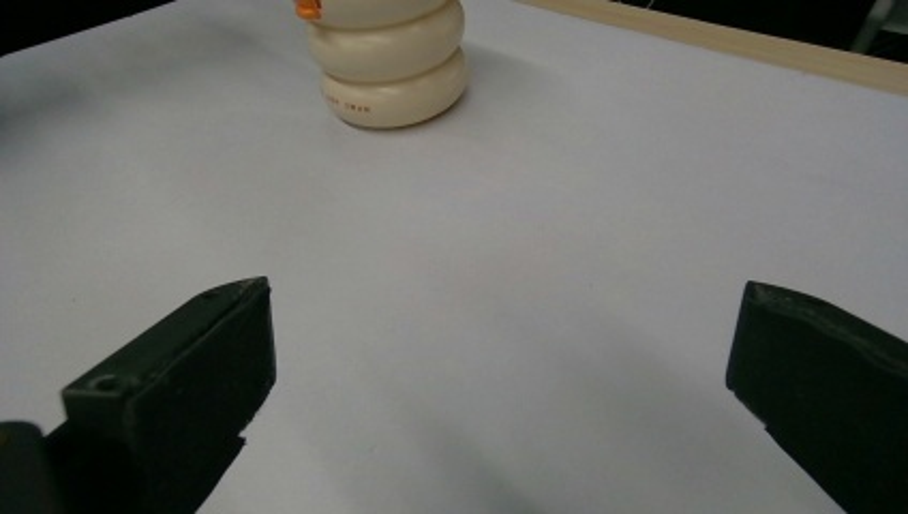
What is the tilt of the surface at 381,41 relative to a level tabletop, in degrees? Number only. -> 70
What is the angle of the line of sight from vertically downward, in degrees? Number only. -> 43
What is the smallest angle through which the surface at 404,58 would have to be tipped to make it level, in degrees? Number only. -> 90
